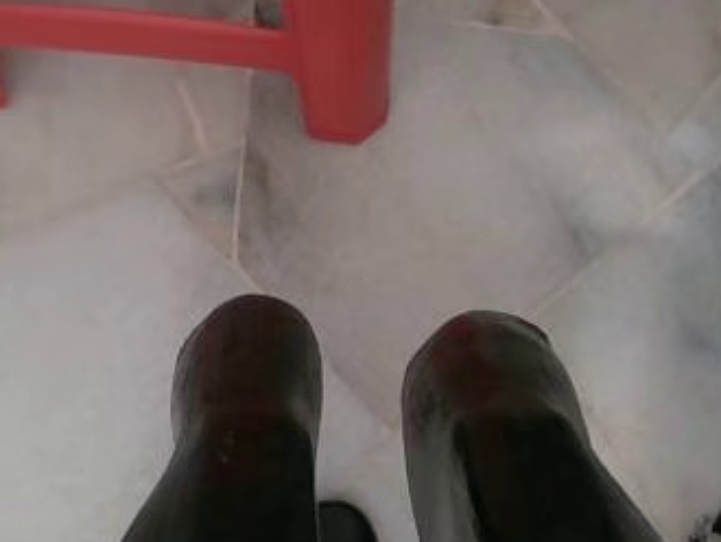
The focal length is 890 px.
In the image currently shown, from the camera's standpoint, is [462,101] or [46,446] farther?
[462,101]

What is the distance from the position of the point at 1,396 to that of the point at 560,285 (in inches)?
16.38

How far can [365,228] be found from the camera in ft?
2.162

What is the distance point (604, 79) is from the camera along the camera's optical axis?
696 millimetres

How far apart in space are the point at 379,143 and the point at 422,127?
0.116 feet

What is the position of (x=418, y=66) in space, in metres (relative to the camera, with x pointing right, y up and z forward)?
(0.043, 0.155, 0.686)

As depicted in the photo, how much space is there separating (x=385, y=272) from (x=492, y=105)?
0.500ft

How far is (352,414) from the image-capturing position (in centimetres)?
63.3

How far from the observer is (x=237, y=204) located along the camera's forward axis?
65.5 centimetres

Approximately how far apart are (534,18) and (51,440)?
482mm

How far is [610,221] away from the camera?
0.674 meters

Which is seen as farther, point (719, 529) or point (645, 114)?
point (645, 114)

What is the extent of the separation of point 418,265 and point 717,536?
28.4cm

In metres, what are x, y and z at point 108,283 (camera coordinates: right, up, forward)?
(-0.185, -0.009, 0.637)

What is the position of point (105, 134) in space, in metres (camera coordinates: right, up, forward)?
(-0.191, 0.102, 0.657)

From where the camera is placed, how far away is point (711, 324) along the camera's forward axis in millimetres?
665

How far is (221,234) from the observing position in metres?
0.650

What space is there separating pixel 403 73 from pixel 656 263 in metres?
0.237

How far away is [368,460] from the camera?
628mm

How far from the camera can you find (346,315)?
646 millimetres
